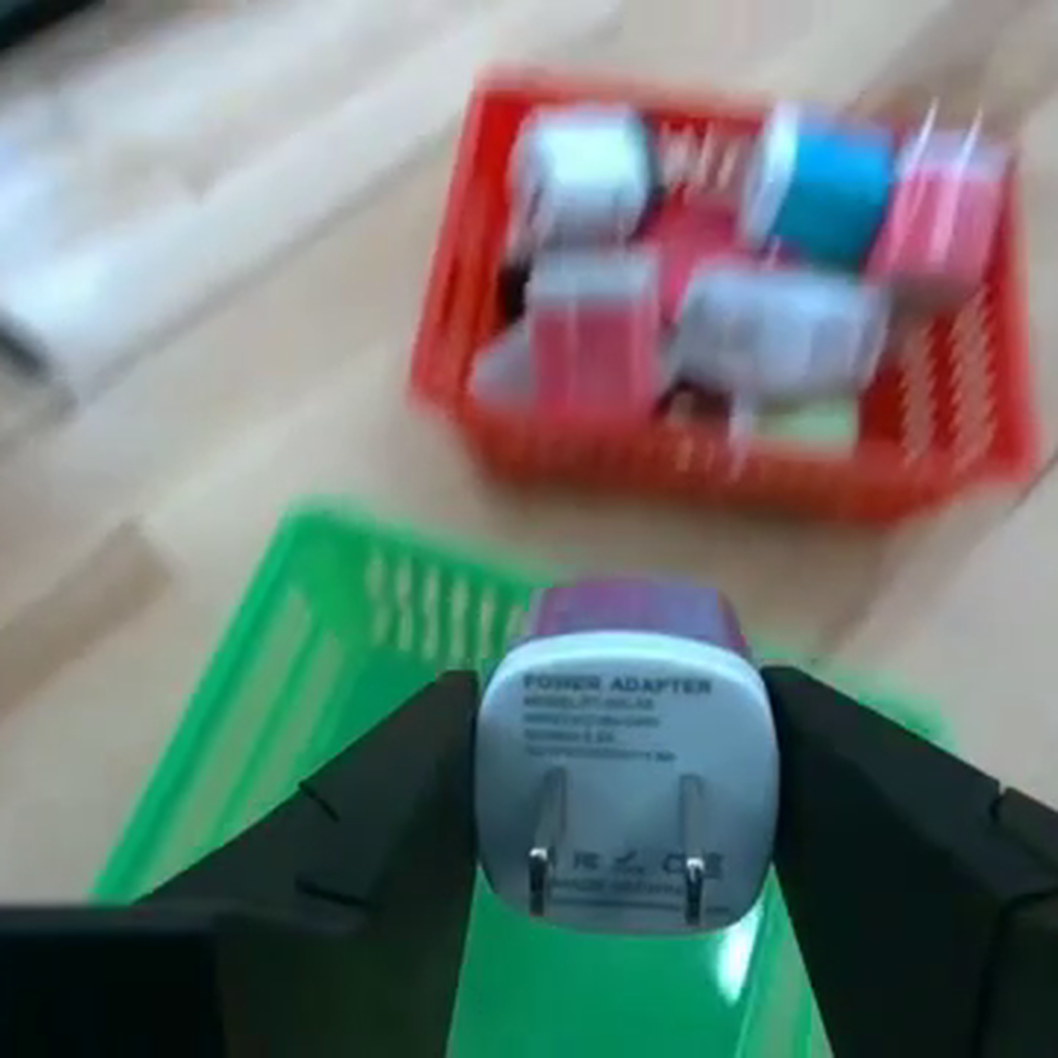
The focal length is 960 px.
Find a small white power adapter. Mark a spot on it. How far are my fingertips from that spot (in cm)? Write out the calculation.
Where the fingertips would meet: at (626, 705), depth ≈ 11.0 cm
Small white power adapter: at (624, 792), depth ≈ 8.9 cm
Forward = object depth - fingertip depth = 8.9 - 11.0 = -2.1 cm
Right of the fingertips ≈ -0.2 cm
Down from the fingertips ≈ 0.5 cm
Straight-line distance = √(forward² + right² + down²) = √((-2.1)² + (-0.2)² + 0.5²) = 2.2 cm
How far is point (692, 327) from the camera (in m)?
0.251
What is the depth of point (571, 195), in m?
0.248
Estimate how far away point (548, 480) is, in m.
0.276
